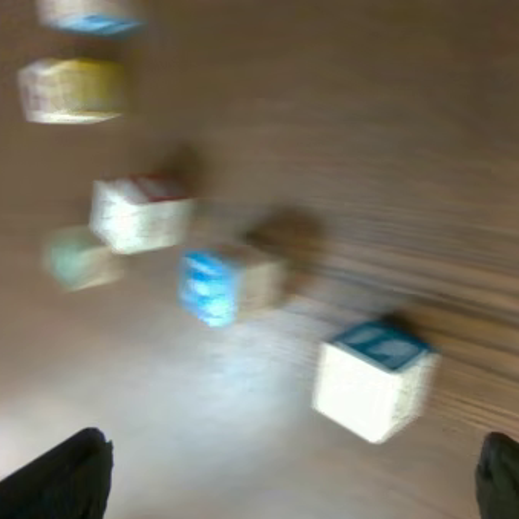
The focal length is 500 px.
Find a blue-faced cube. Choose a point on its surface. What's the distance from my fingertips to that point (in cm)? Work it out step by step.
Where the fingertips would meet: at (290, 456), depth ≈ 9.5 cm
Blue-faced cube: at (378, 362), depth ≈ 17.8 cm
Forward = object depth - fingertip depth = 17.8 - 9.5 = 8.3 cm
Right of the fingertips ≈ 3.2 cm
Down from the fingertips ≈ -0.3 cm
Total distance = √(forward² + right² + down²) = √(8.3² + 3.2² + (-0.3)²) = 8.9 cm
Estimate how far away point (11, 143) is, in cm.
39.2
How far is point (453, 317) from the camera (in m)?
0.181
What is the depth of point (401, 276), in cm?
19.1
